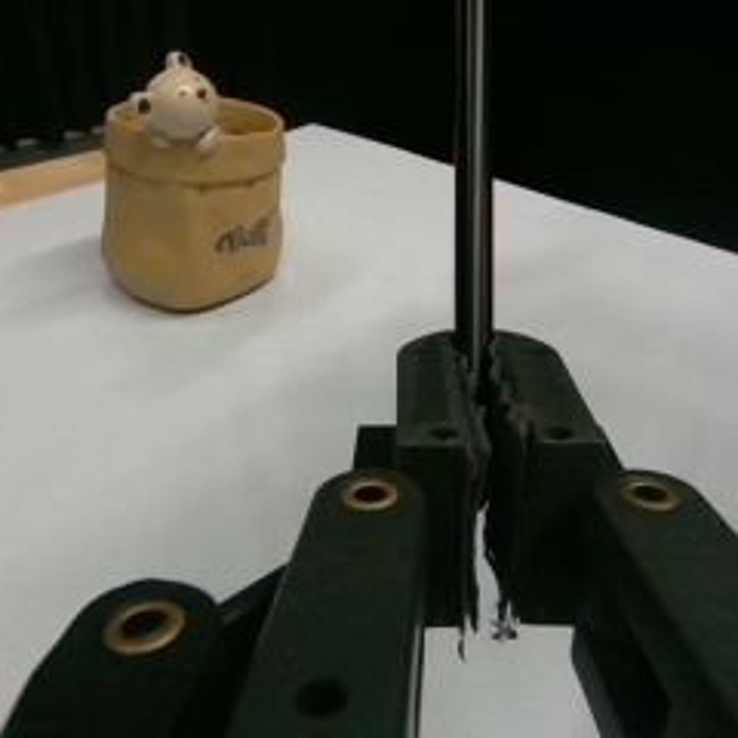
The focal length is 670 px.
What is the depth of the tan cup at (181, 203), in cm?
28.8
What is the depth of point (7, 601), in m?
0.176
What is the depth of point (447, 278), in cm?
37.4
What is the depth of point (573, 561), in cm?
7.8
